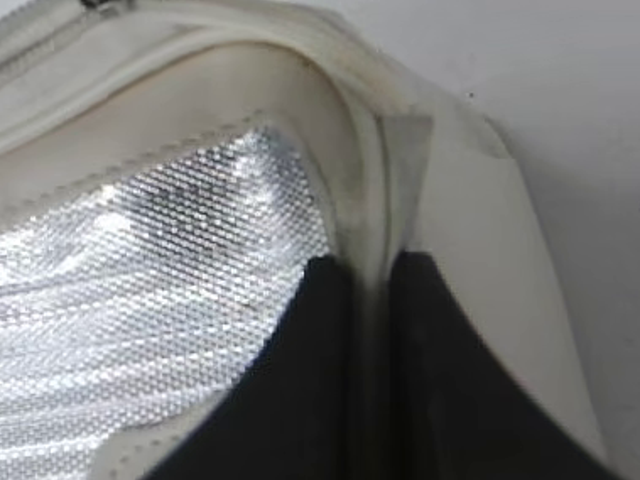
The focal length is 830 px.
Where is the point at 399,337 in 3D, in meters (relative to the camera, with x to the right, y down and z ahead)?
(0.009, 0.011, 0.099)

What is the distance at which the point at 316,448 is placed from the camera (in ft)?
0.25

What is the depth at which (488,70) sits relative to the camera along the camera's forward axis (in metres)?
0.25

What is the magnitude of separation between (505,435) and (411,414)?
1.1 centimetres

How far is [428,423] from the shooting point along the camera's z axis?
8.0cm

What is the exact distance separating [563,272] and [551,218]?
1.6 centimetres

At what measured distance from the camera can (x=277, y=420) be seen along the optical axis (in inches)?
3.21

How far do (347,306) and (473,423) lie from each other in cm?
2.9

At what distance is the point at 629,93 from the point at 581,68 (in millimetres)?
16

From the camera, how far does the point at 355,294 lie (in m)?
0.12

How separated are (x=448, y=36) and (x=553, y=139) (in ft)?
0.15

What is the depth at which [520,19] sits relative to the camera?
0.802 feet

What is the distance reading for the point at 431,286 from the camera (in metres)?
0.11

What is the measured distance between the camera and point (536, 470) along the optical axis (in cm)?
7.1

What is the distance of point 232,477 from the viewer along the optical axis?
0.238 ft

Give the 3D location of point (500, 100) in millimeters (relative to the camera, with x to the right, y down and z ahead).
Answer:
(55, -43, 248)

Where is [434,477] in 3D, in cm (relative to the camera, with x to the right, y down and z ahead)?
(1.0, 2.0, 7.1)
